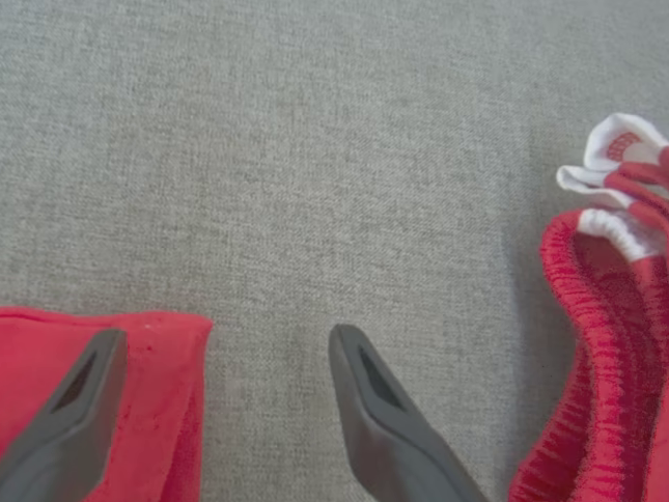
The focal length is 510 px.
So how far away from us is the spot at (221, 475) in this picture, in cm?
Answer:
Roughly 11.7 centimeters.
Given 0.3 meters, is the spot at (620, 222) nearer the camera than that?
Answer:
yep
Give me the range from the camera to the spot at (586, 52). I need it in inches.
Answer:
9.2 inches from the camera.
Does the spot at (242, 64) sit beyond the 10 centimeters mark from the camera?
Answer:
yep
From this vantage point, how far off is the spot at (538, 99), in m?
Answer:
0.210 meters, roughly.
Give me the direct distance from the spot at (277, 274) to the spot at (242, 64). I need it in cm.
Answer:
Estimated: 7.0 centimeters.
